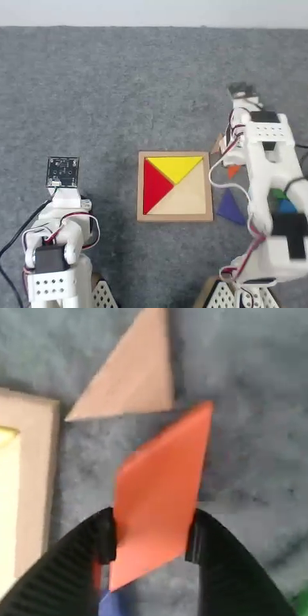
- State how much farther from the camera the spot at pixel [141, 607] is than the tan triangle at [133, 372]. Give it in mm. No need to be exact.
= 46
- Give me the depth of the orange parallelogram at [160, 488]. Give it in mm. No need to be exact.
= 108
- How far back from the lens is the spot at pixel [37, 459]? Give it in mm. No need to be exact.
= 115
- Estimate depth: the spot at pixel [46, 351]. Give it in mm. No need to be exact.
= 109
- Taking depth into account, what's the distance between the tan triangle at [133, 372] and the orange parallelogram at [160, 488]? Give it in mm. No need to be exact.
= 35
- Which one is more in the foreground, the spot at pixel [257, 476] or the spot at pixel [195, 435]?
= spot at pixel [195, 435]
